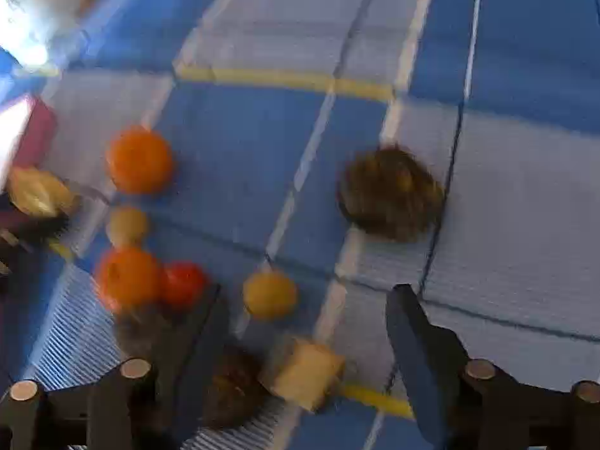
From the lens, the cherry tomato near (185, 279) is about 18 centimeters away.
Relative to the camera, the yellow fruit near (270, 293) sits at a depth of 17 centimeters.
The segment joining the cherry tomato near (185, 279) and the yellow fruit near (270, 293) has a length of 4 centimeters.
